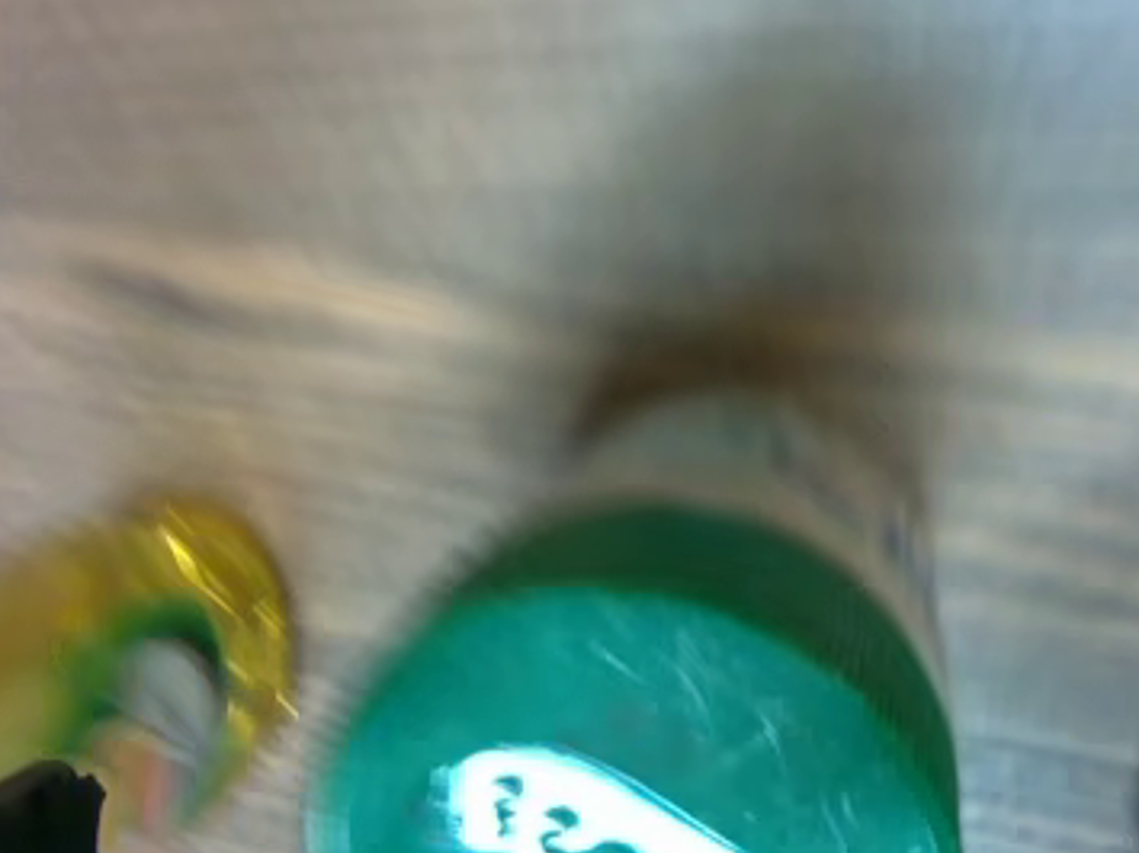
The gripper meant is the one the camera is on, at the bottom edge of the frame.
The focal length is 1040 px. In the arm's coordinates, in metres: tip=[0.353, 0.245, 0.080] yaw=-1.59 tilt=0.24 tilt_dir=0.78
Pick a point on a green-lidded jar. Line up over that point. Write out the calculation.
Green-lidded jar: pixel (633, 796)
Spot straight below the gripper: (646, 823)
Offset right in the picture ≈ 0.000 m
Offset up in the picture ≈ 0.006 m
Picture right, in the arm's axes = (cos(yaw), sin(yaw)) = (cos(-1.59), sin(-1.59)) = (-0.019, -1.000)
Picture up, in the arm's axes = (-sin(yaw), cos(yaw)) = (1.000, -0.019)
Move = offset right * picture right + offset up * picture up = 0.000 * (-0.019, -1.000) + 0.006 * (1.000, -0.019) = (0.006, 0.000) m
New position = tip + move = (0.353, 0.245) + (0.006, 0.000) = (0.359, 0.245) m
Length of the move = sqrt(0.006^2 + 0.000^2) = 0.006 m
Lined up before the move (within 0.02 m)? 0.006 < 0.02, so yes
